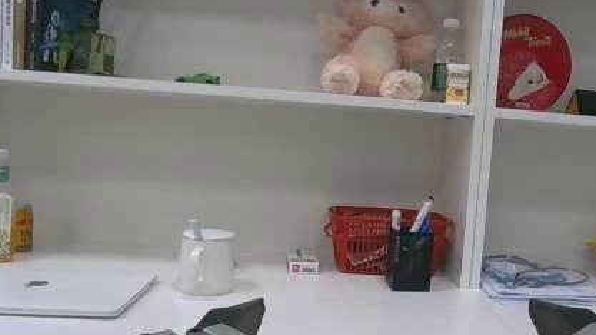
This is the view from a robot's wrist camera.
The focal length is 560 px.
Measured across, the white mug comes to three inches.
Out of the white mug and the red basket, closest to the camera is the white mug.
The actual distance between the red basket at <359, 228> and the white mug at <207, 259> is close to twelve inches.
